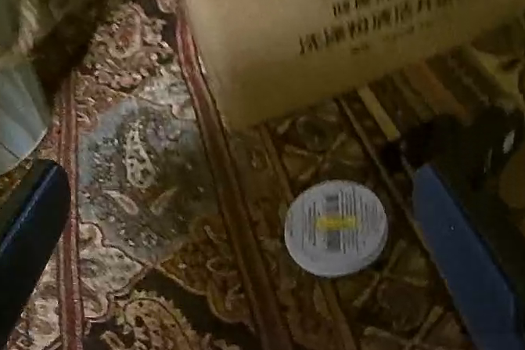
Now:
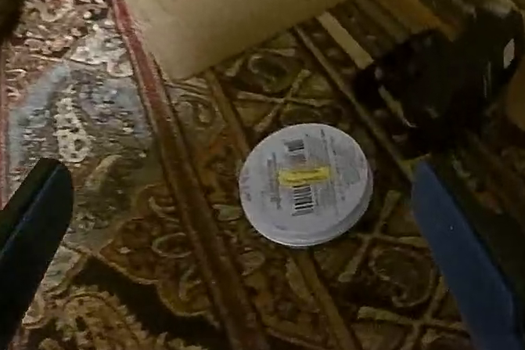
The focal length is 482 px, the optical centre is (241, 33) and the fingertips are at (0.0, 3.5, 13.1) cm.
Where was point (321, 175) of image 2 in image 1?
[349, 223]
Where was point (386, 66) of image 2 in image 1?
[410, 140]
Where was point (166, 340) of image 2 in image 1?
[210, 339]
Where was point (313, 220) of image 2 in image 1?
[339, 257]
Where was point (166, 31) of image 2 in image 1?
[234, 92]
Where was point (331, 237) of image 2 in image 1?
[351, 271]
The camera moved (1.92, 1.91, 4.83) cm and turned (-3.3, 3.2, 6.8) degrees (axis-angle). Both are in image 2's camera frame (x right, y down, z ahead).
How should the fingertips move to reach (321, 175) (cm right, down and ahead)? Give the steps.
Same point in image 1: (349, 223)
Lens distortion: too large to triangulate
Depth ~ 16.8 cm
Right of the camera ~ 2.9 cm
Down from the camera ~ 5.2 cm
From the fingertips = (right, down, depth) - fingertips = (2.9, 5.2, 16.8) - (0.0, 3.5, 13.1) = (2.9, 1.7, 3.7) cm
Would closing now pinch that exact spot? no
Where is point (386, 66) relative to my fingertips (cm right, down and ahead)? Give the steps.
Same point in image 1: (410, 140)
Lens distortion: too large to triangulate
Depth ~ 20.4 cm
Right of the camera ~ 6.4 cm
Down from the camera ~ 1.4 cm
From the fingertips = (right, down, depth) - fingertips = (6.4, 1.4, 20.4) - (0.0, 3.5, 13.1) = (6.4, -2.1, 7.3) cm
Would closing now pinch that exact spot? no
